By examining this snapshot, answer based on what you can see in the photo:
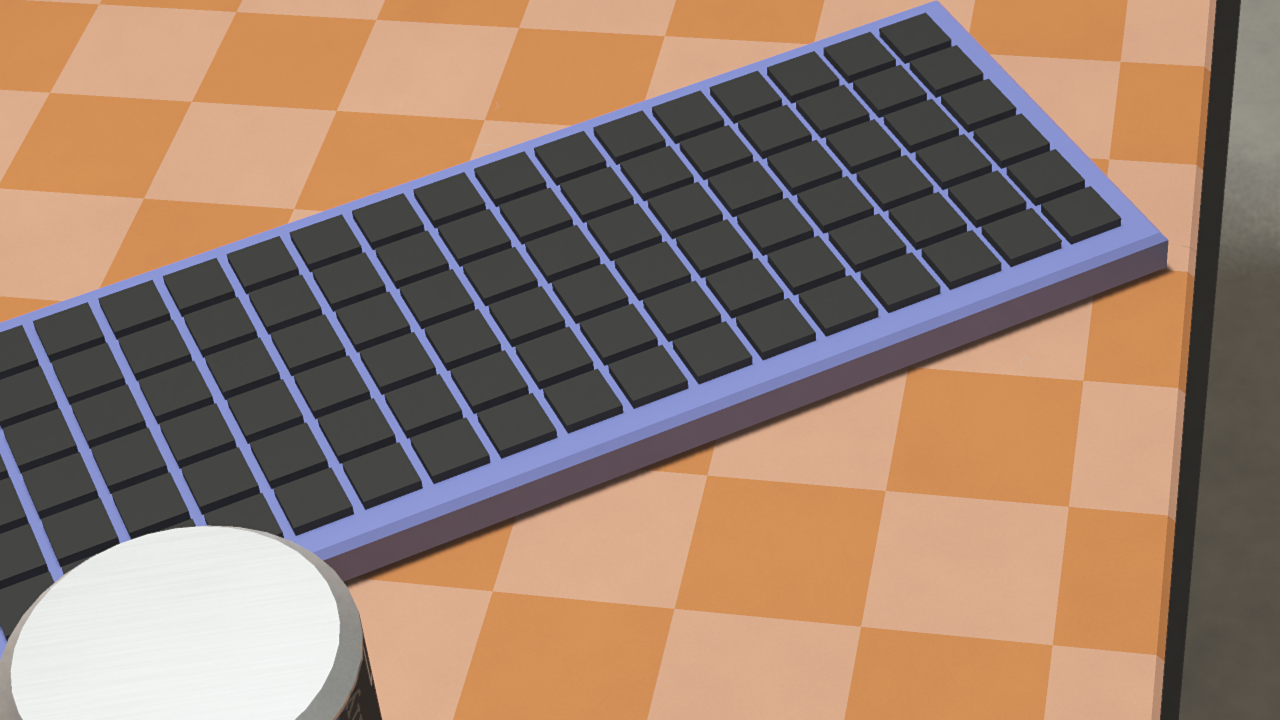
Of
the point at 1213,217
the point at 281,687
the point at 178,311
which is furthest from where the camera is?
the point at 1213,217

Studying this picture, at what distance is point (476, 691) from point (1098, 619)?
154 mm

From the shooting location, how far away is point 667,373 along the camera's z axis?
2.431ft

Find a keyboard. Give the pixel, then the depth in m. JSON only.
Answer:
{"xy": [556, 310], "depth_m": 0.763}

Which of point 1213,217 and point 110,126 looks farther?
point 1213,217

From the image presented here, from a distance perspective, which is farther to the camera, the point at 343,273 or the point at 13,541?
the point at 343,273

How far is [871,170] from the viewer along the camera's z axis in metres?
0.80

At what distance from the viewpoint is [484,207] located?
0.80 metres

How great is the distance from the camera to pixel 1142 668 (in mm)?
677

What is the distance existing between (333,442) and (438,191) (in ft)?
0.34

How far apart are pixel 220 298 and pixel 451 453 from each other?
0.315ft

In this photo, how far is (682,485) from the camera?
73.4cm

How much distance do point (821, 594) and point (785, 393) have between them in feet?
0.21

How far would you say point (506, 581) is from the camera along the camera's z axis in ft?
2.34

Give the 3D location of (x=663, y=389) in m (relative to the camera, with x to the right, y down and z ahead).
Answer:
(0.006, 0.008, 0.737)

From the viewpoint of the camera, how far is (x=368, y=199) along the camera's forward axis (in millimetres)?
808

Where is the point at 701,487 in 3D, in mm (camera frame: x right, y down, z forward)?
(16, 33, 733)

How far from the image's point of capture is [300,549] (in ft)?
1.90
